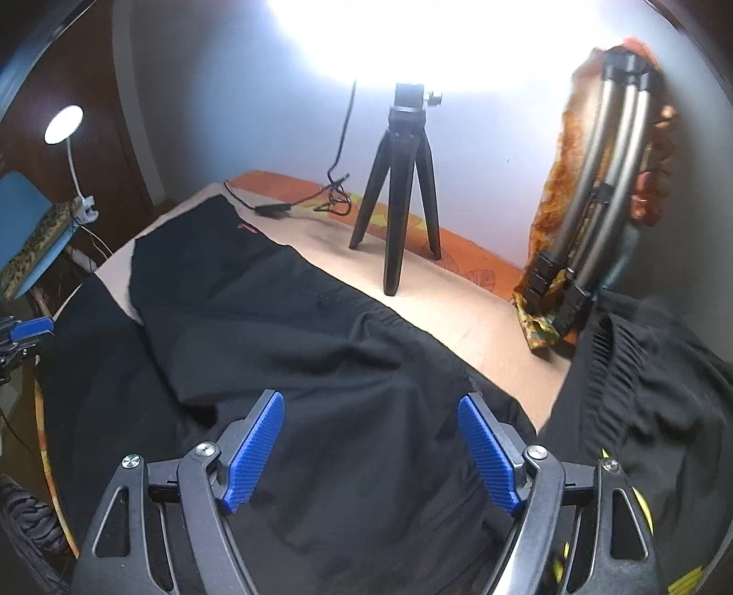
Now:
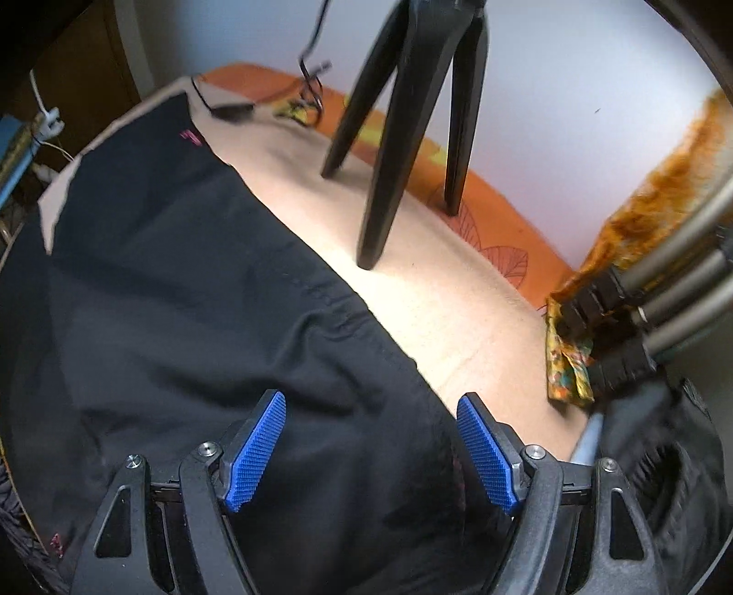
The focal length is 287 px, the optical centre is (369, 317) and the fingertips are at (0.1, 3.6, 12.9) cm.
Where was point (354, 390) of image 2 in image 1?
[400, 348]
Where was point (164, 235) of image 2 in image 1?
[249, 288]
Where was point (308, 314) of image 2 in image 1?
[363, 314]
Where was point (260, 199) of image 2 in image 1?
[314, 264]
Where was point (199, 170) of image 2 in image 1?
[263, 249]
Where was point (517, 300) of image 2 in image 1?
[492, 297]
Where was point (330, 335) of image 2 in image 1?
[379, 323]
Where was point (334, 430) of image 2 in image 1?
[391, 374]
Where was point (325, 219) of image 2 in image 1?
[358, 272]
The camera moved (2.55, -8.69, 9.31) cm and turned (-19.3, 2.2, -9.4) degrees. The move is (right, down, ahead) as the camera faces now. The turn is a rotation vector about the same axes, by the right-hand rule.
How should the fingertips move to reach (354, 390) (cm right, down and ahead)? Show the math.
Same point in image 1: (400, 348)
Lens distortion: small
Corrected for the turn = (400, 348) rotated by (19.3, -2.2, 9.4) degrees = (392, 254)
Parallax in y = 254 - 390 = -136 px
Pixels from centre = 254 - 317 = -63 px
Depth = (focal length · move down - pixels from centre · move ahead) / parallax = (287 · (-8.69) - (-63) · 9.31) / (-136) = (-2494.03 - (-586.53)) / (-136) = -1907.5 / (-136) = 14.0 cm
Right of the camera = (x - centre x) · depth / focal length = (354 - 369) · 14.0 / 287 = -0.7 cm
Down from the camera = (y - centre y) · depth / focal length = (390 - 317) · 14.0 / 287 = 3.6 cm
From the fingertips = (right, down, depth) - fingertips = (-0.7, 3.6, 14.0) - (0.1, 3.6, 12.9) = (-0.8, 0.0, 1.1) cm
Between the fingers? maybe
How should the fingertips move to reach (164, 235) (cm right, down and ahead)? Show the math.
Same point in image 1: (249, 288)
Lens distortion: too large to triangulate
Estimated depth ≈ 16.5 cm
Right of the camera ≈ -15.0 cm
Down from the camera ≈ -6.0 cm
From the fingertips = (right, down, depth) - fingertips = (-15.0, -6.0, 16.5) - (0.1, 3.6, 12.9) = (-15.1, -9.6, 3.6) cm
Between the fingers? no
